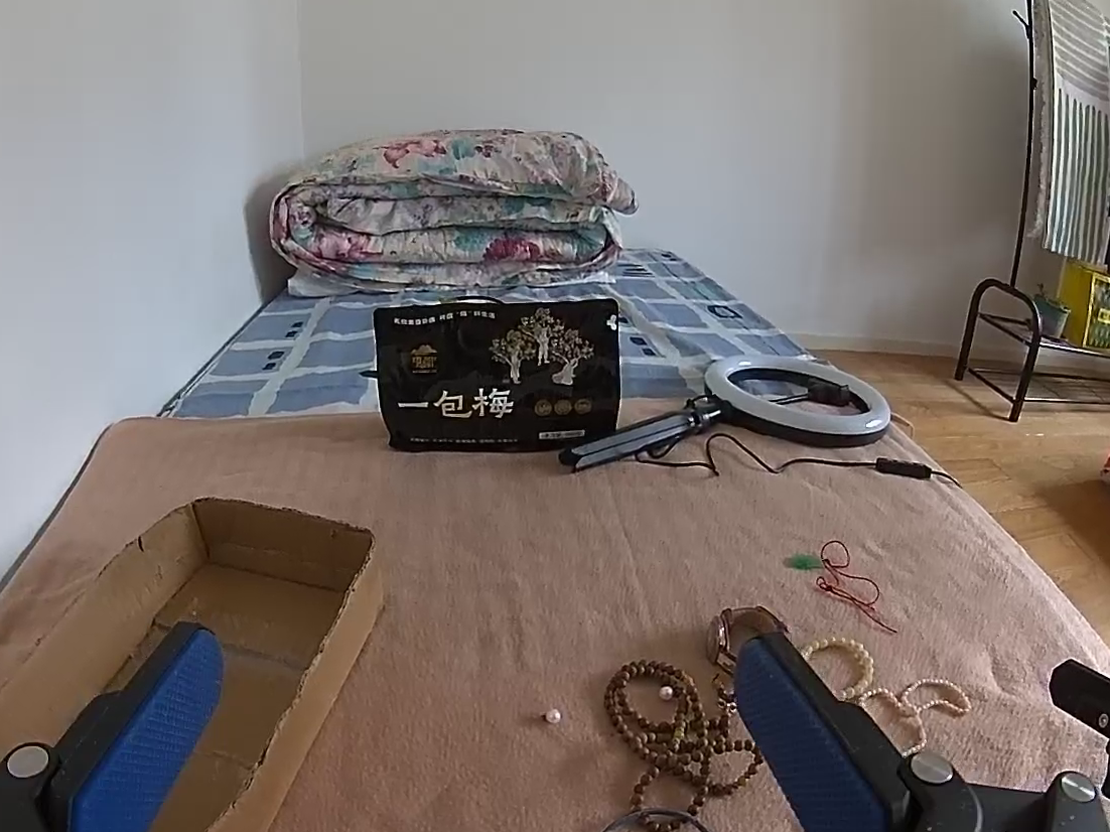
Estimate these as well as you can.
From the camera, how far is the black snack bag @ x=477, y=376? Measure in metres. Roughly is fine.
About 0.60 metres
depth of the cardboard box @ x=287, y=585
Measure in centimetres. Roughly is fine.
About 45 centimetres
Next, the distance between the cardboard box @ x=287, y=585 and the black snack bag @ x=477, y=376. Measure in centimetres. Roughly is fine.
About 27 centimetres
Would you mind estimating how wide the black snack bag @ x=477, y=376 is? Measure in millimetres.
About 148 millimetres
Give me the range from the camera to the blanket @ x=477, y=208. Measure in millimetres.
About 1187 millimetres
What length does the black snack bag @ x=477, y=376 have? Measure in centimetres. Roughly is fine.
About 24 centimetres
